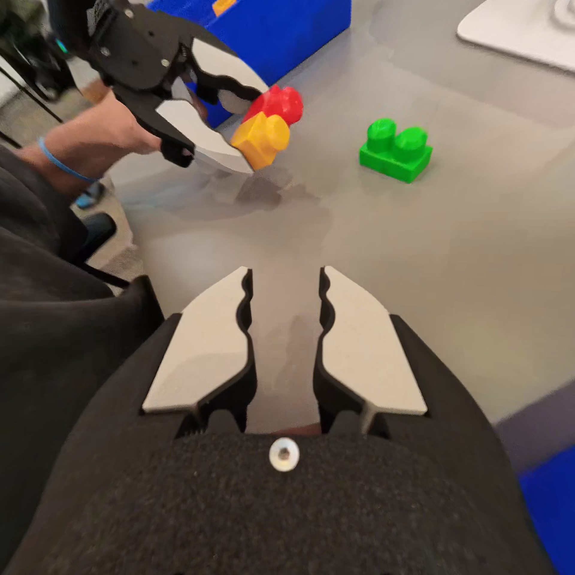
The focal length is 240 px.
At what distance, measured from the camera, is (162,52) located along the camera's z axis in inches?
8.05

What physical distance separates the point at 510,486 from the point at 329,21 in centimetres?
52.6

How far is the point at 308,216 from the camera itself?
0.27 metres

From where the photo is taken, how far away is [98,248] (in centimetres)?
41.3

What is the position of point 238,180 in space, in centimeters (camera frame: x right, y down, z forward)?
(-6.7, -14.6, 32.8)

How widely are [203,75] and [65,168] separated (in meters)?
0.20

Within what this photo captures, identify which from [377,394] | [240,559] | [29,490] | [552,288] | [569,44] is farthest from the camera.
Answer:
[569,44]

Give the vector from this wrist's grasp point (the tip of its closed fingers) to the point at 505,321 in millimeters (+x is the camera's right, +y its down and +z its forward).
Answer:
(166, 35, 40)

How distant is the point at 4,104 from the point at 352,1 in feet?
16.97

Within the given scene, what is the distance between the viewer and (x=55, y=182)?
29.2cm

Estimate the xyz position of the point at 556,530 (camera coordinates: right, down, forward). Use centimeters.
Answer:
(13.6, 12.3, 12.2)

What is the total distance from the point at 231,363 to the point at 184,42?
28.8 cm

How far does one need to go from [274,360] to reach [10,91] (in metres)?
5.24

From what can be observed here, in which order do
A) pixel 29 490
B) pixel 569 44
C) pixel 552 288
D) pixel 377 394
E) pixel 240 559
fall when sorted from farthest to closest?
pixel 569 44, pixel 552 288, pixel 29 490, pixel 377 394, pixel 240 559

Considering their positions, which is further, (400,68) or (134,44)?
(400,68)

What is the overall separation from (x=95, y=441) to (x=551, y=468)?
8.95 inches

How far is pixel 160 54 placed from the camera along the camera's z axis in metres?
0.20

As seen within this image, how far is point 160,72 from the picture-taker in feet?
0.67

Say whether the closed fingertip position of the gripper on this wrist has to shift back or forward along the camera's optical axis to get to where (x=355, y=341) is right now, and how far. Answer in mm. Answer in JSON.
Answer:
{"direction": "back", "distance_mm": 63}

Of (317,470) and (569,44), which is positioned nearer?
(317,470)

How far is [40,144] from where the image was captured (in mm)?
270

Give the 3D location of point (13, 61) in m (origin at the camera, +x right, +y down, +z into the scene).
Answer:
(-1.658, -1.368, 1.461)

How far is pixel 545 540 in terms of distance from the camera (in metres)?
0.12

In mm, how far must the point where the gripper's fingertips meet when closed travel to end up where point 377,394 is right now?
91

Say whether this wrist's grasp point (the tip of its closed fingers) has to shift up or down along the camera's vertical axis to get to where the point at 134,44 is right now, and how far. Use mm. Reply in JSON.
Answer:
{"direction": "up", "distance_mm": 189}

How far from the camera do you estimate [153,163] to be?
1.322 feet
